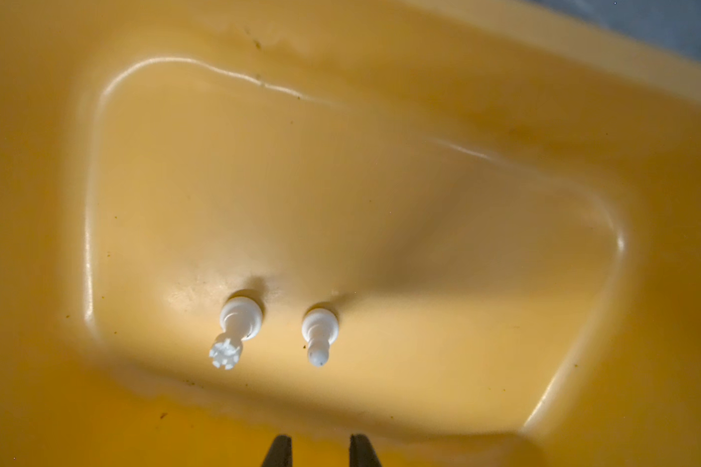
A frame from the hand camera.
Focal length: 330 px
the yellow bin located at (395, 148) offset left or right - 3 cm to the right
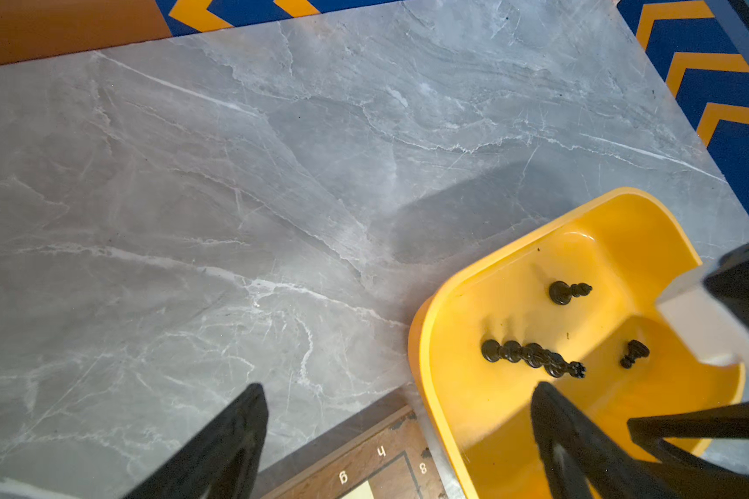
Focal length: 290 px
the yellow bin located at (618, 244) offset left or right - 21 cm to the right
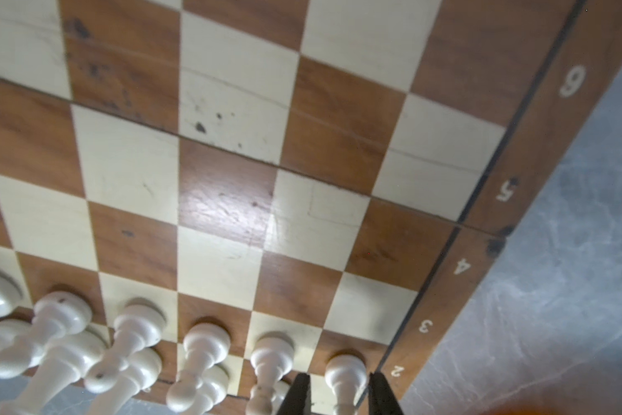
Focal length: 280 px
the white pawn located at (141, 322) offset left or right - 7 cm to the left
